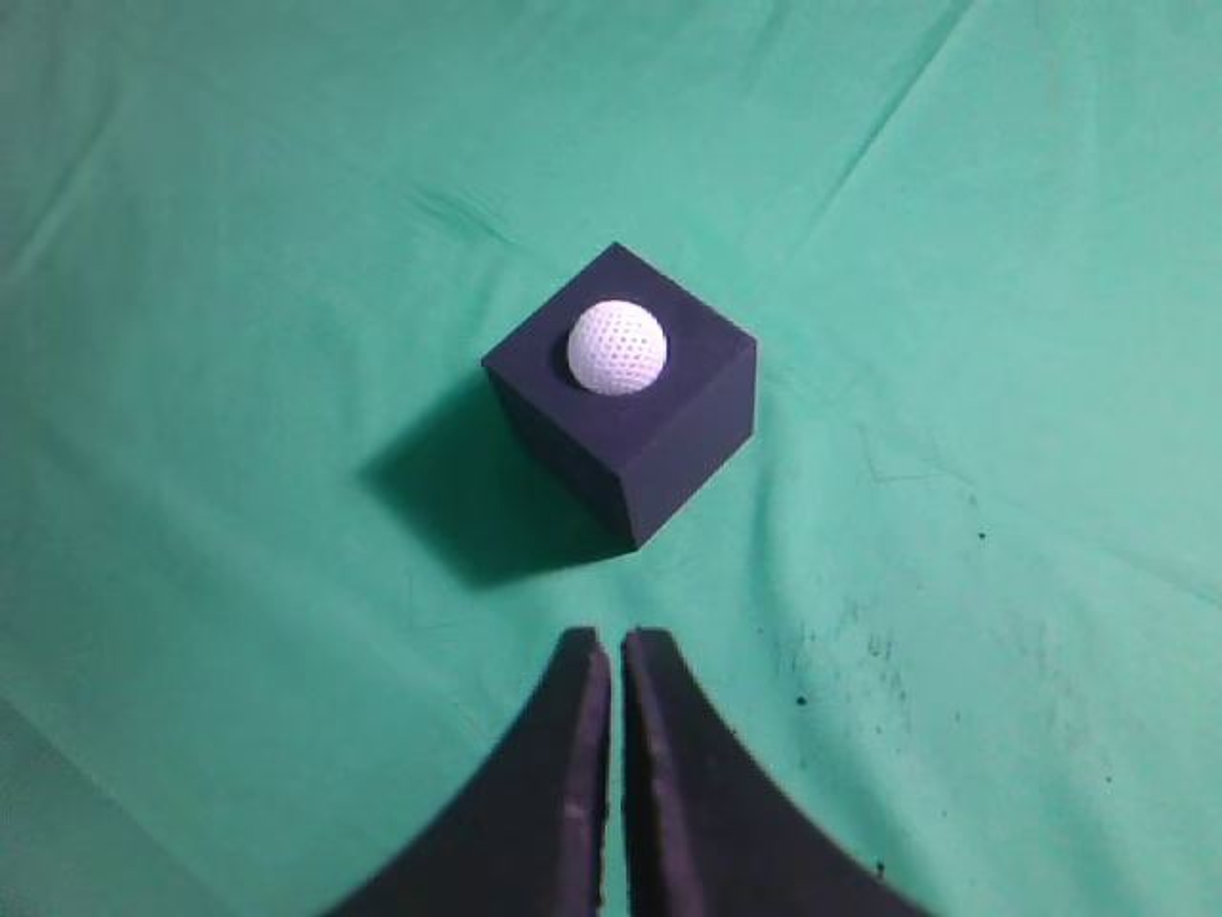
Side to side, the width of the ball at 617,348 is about 1.6 inches.
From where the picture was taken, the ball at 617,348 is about 14.5 inches away.
